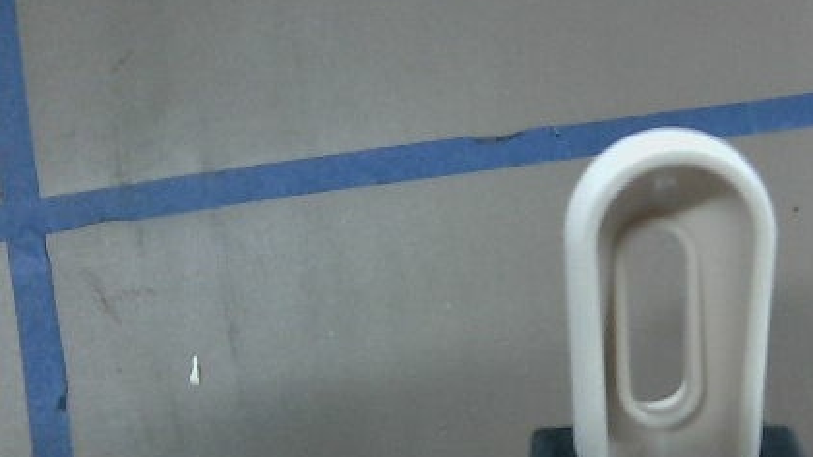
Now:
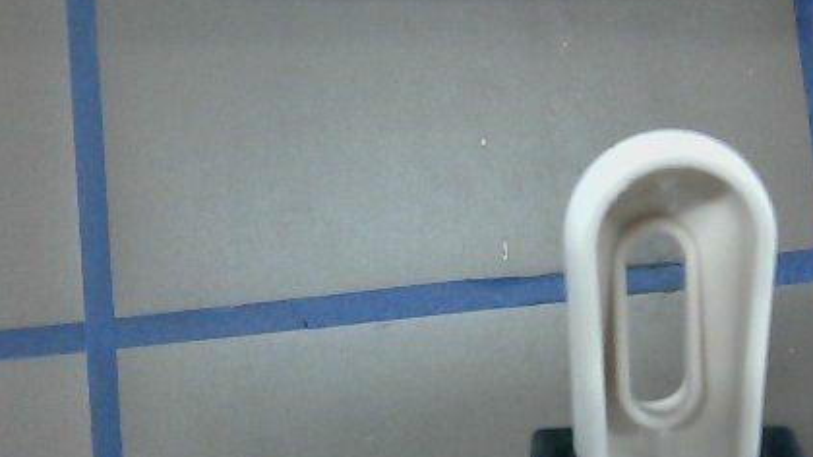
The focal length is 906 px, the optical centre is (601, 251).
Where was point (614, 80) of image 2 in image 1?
out of view
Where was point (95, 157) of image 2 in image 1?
out of view
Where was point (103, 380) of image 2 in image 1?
out of view
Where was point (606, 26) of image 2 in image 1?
out of view
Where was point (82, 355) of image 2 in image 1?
out of view
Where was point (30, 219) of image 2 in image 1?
out of view
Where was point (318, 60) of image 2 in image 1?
out of view
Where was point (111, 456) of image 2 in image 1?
out of view
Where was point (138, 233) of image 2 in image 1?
out of view
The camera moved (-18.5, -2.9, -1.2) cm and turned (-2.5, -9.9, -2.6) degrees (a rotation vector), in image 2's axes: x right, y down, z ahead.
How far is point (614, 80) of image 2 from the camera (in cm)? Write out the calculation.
Same point in image 1: out of view, so can't triangulate
Estimated depth ~ 28.5 cm
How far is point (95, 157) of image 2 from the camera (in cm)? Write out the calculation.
Same point in image 1: out of view, so can't triangulate
Estimated depth ~ 29.6 cm
